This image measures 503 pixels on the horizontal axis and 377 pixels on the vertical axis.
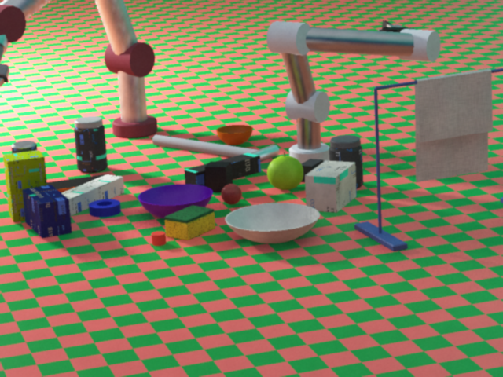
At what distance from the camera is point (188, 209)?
2999 millimetres

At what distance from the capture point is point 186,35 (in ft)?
16.629

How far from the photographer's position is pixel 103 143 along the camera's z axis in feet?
11.324

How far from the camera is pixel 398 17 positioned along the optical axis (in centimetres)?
518.1

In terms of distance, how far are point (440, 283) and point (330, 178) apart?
0.485m

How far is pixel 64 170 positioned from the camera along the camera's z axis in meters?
3.488

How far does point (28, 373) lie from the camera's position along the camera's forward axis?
92.32 inches

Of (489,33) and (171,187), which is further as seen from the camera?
(489,33)

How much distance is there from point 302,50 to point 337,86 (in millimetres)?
898

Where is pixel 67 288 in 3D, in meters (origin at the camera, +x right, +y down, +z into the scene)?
(-0.326, 0.177, 2.711)

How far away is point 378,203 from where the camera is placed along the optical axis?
2.862 meters

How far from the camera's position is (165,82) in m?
4.361

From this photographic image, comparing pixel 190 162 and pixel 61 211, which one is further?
pixel 190 162

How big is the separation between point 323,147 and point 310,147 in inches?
1.31

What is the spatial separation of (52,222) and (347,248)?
59.3 cm

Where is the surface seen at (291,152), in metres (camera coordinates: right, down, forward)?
(0.089, -0.080, 3.423)

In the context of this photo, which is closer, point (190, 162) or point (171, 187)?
point (171, 187)

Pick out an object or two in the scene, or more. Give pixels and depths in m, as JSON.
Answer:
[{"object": "sponge", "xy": [189, 222], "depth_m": 2.937}]
